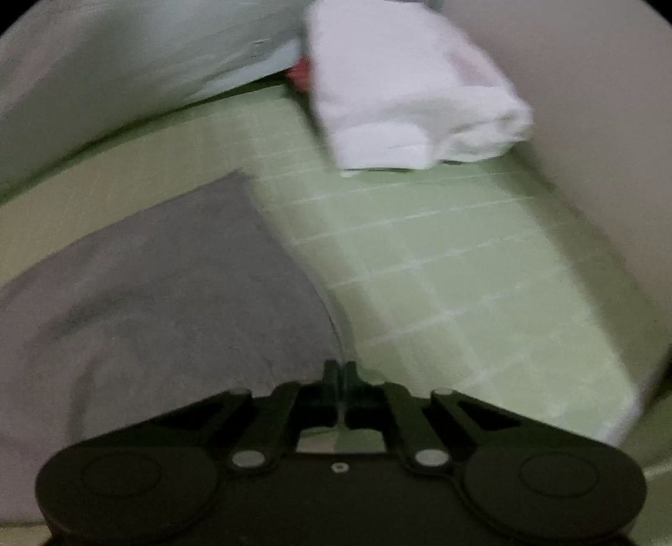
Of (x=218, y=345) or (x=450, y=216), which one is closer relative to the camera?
(x=218, y=345)

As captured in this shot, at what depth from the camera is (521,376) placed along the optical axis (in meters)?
0.186

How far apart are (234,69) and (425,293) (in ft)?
1.405

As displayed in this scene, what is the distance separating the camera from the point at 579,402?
17.2cm

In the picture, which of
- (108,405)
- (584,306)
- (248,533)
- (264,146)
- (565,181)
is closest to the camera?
(248,533)

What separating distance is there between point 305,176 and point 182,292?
0.173 metres

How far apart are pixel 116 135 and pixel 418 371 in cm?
56.7

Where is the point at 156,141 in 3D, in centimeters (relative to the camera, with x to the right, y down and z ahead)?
(-28.6, -22.4, 36.7)

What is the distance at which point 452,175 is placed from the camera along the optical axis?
1.068 feet

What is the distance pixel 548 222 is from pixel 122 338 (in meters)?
0.428

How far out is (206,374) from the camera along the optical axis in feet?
0.560

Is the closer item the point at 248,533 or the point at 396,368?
the point at 248,533

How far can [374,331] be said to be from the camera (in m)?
0.205

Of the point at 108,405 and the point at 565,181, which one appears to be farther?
the point at 565,181

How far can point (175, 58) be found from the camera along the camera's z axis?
0.292m

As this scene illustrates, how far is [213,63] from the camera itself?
333 mm

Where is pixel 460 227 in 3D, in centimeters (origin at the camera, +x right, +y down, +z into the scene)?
(11.1, -5.9, 27.6)

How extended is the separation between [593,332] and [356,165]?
269mm

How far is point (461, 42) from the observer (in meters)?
0.304

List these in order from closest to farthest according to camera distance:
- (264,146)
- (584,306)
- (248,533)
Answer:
1. (248,533)
2. (584,306)
3. (264,146)

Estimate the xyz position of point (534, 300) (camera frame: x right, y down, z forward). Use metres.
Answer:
(0.161, 0.010, 0.228)

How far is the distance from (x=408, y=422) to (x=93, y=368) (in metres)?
0.229

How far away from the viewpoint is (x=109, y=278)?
0.708 ft
